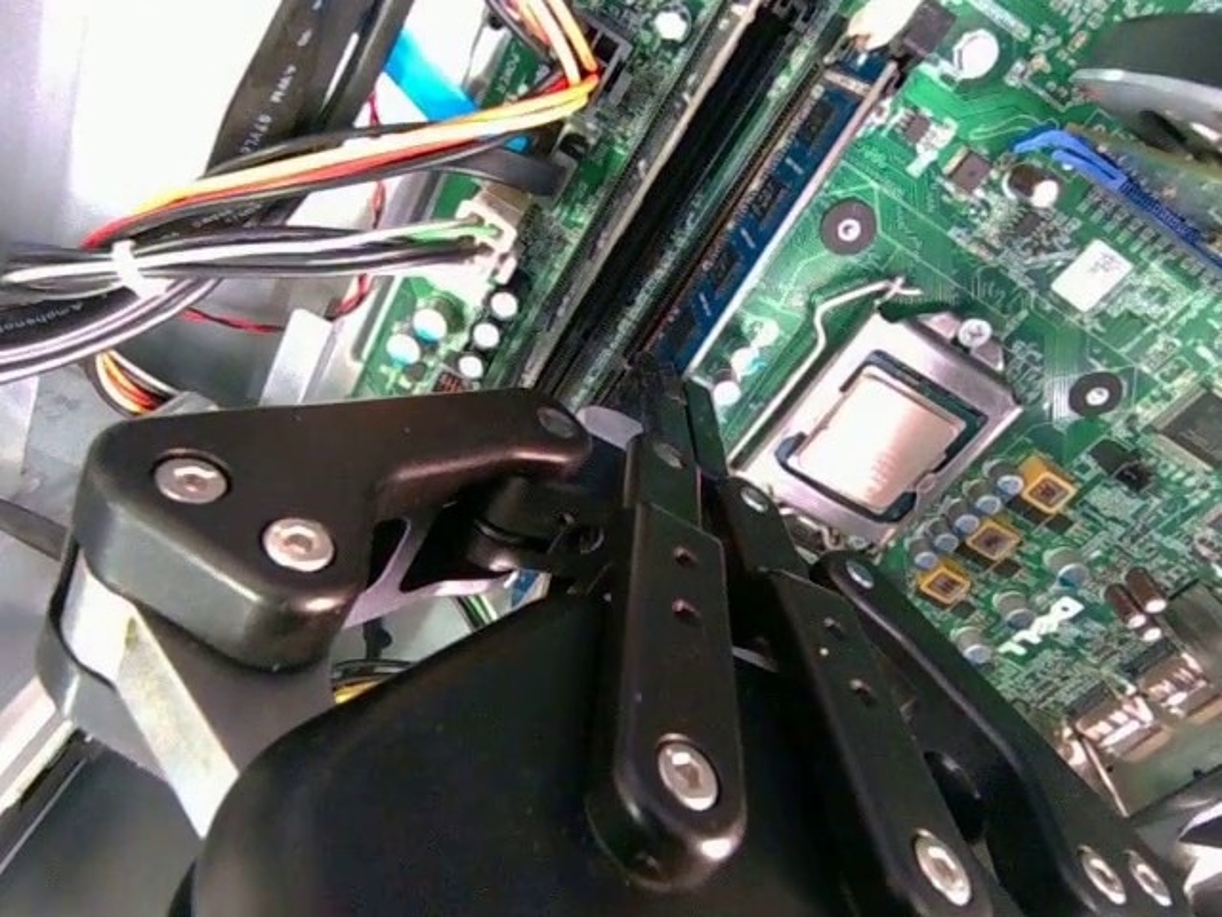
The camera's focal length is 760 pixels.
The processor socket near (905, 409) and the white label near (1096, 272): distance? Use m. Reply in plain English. They're about 0.049 meters apart.
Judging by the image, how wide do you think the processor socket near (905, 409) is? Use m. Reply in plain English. Roughly 0.055 meters.
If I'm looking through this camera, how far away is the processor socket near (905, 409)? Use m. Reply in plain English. The processor socket near (905, 409) sits about 0.178 meters away.
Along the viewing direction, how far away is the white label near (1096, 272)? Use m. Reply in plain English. Maybe 0.164 meters.
